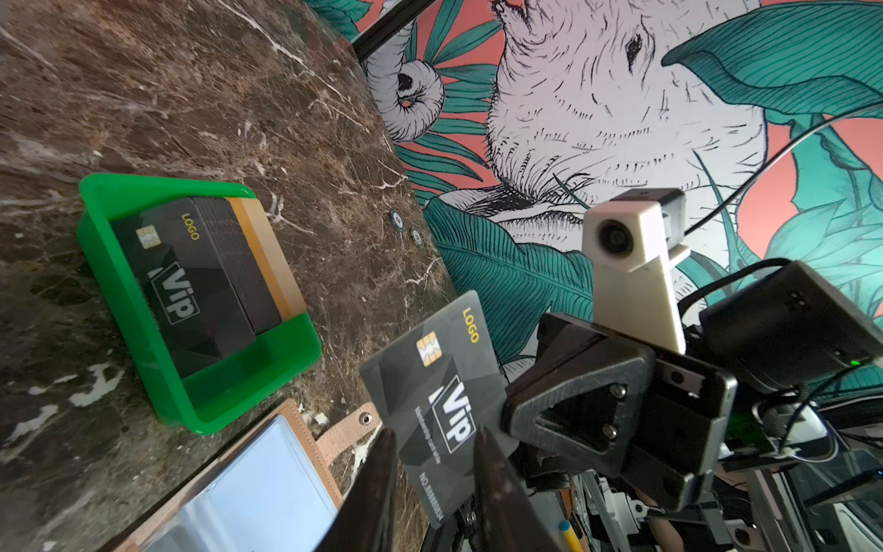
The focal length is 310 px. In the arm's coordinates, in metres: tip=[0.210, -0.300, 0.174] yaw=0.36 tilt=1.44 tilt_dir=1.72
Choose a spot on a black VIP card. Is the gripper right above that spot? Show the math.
Black VIP card: pixel (430, 377)
Spot straight below the gripper: (147, 525)
Gap right in the image ≈ 0.009 m
Gap up in the image ≈ 0.027 m
Image right, in the arm's axes = (cos(yaw), sin(yaw)) = (cos(0.36), sin(0.36)) = (0.936, 0.352)
Image up, in the arm's axes = (-sin(yaw), cos(yaw)) = (-0.352, 0.936)
Move = gap right × image right + gap up × image up = 0.009 × (0.936, 0.352) + 0.027 × (-0.352, 0.936) = (-0.001, 0.028) m
New position = tip + move = (0.210, -0.300) + (-0.001, 0.028) = (0.209, -0.272) m
Distance to move = √((-0.001)² + 0.028²) = 0.028 m
Lined up (within 0.02 m)? 0.028 ≥ 0.02, so no
